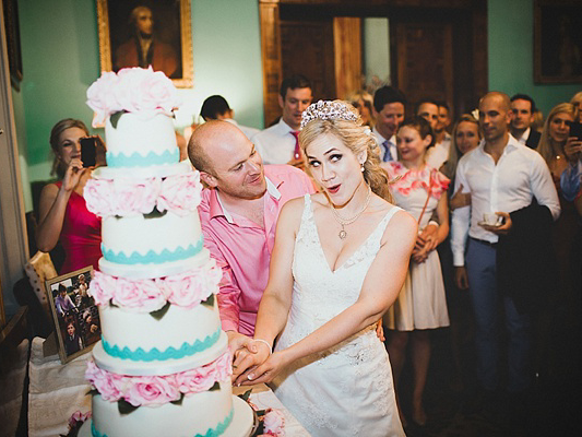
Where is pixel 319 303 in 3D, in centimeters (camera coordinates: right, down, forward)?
(11, 32, 239)

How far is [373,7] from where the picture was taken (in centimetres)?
693

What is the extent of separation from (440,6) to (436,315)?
14.7ft

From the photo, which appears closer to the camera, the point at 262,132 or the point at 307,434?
the point at 307,434

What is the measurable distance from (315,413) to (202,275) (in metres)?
1.02

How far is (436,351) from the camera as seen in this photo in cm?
498

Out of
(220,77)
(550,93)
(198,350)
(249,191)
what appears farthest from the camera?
(550,93)

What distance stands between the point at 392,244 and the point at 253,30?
15.5 ft

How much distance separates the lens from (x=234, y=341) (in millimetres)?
2028

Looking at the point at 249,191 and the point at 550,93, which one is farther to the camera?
the point at 550,93

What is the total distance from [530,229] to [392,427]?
84.2 inches

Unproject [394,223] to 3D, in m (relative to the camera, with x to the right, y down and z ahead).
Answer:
(0.38, 0.02, 2.29)

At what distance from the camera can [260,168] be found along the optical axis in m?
2.61

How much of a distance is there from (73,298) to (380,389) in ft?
4.15

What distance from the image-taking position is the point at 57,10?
5834 millimetres

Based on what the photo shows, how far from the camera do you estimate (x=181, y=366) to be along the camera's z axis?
1540 mm

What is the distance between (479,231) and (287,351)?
97.6 inches

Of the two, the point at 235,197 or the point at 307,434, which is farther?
the point at 235,197

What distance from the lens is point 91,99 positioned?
1.56 meters

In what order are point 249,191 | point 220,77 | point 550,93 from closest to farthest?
1. point 249,191
2. point 220,77
3. point 550,93

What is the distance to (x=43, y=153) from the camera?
5.84 m

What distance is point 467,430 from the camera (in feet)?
11.7

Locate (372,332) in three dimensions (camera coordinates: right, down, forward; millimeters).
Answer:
(314, 437, 2393)
